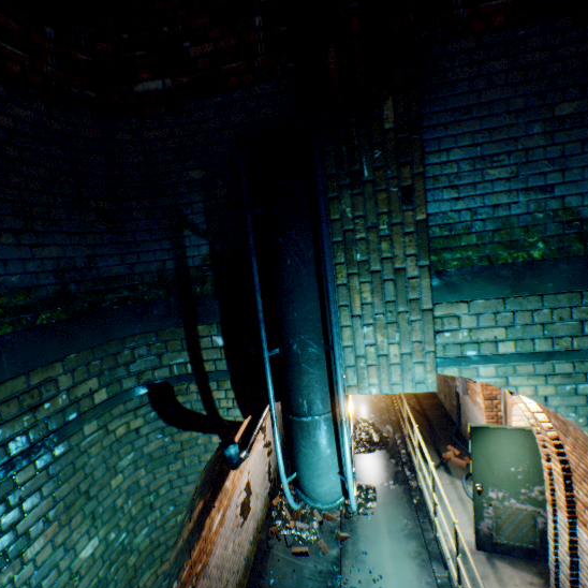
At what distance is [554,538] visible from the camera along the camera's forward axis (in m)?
4.64

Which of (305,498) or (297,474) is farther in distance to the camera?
(305,498)

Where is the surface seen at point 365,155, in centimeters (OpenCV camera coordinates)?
(54, -106, 267)

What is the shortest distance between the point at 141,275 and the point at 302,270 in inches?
61.6

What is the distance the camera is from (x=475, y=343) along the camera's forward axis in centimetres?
287

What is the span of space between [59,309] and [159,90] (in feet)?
6.45

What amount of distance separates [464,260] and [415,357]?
0.86m

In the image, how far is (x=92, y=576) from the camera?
8.04 ft

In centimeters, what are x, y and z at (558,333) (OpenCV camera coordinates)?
(206, 31, 278)

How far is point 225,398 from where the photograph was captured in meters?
3.23

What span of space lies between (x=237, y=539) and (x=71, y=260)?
5069 mm

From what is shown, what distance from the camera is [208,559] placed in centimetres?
425

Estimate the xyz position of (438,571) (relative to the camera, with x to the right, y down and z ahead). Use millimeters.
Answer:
(2552, 4937, 6136)

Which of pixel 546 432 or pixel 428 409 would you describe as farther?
pixel 428 409

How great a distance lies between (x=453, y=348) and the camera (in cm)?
290

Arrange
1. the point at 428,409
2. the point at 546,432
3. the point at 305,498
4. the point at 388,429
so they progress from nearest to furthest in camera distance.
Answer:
the point at 305,498 → the point at 546,432 → the point at 428,409 → the point at 388,429

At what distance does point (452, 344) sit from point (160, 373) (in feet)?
8.47

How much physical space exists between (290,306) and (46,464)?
1.93m

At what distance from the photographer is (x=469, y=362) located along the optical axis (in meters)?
2.88

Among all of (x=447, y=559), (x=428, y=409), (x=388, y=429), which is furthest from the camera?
(x=388, y=429)

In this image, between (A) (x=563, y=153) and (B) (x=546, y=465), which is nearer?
(A) (x=563, y=153)

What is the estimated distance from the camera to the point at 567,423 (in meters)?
3.59

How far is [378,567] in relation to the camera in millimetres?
6432
